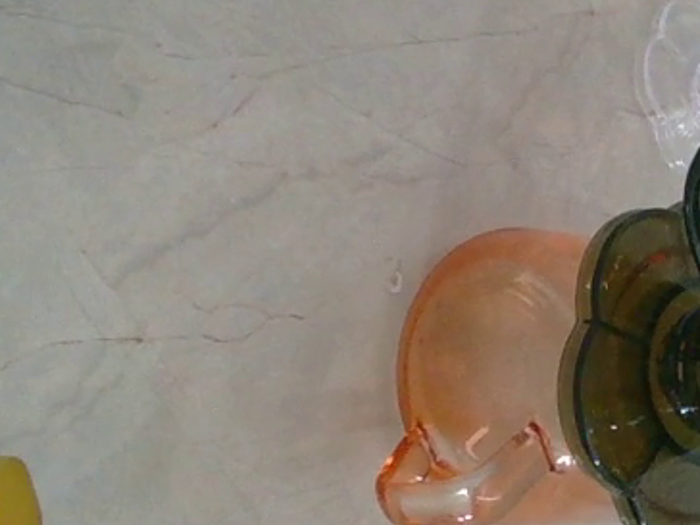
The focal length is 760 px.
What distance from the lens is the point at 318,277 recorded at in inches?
9.99

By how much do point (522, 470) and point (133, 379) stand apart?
11.2cm

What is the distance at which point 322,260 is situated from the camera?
0.255 meters

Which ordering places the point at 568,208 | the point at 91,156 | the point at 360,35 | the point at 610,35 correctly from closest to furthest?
the point at 91,156 < the point at 360,35 < the point at 568,208 < the point at 610,35

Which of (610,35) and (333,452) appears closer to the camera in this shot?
(333,452)

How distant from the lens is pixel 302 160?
0.838ft

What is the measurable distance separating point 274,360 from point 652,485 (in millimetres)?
117

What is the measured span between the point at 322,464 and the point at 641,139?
20.2 cm

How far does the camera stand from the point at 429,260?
0.897 feet

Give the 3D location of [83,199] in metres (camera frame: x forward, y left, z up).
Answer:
(0.224, 0.077, 0.019)

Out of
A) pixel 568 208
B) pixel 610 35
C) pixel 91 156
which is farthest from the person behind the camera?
pixel 610 35

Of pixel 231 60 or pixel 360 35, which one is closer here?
pixel 231 60

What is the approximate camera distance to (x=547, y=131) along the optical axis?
0.305 metres

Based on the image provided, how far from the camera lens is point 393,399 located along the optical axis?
26.1 cm

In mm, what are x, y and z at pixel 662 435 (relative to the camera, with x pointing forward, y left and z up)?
(190, -80, -44)

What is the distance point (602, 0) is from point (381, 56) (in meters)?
0.125

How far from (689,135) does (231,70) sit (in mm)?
220

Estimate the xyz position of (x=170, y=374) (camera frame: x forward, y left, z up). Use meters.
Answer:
(0.230, 0.053, -0.033)

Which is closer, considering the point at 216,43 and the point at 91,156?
the point at 91,156

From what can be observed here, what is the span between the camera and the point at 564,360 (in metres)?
0.184

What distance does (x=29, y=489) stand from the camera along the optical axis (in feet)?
0.327

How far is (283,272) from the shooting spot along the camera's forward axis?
0.249m

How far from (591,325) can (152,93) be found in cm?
14.8
